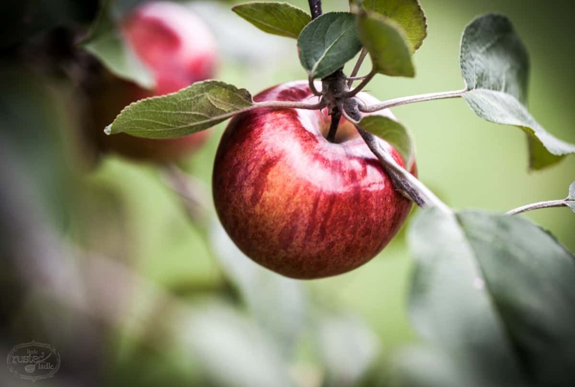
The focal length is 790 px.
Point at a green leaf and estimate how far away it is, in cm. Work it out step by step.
Position in the image: (182, 111)
Edge pixels: (105, 129), (250, 95)
Size in the image = sqrt((250 - 105)^2 + (129 - 95)^2) = 149 px
Actual size ≈ 5.3 cm
Distance from the camera = focal length * actual size / size in the image = 790 * 5.3 / 149 = 28.1 cm
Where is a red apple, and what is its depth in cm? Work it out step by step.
Position in the image: (304, 188)
Edge pixels: (228, 126), (378, 252)
Size in the image = sqrt((378 - 228)^2 + (252 - 126)^2) = 196 px
Actual size ≈ 7.3 cm
Distance from the camera = focal length * actual size / size in the image = 790 * 7.3 / 196 = 29.4 cm
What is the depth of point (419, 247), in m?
0.257
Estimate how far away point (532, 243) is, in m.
0.263
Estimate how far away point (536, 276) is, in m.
0.257
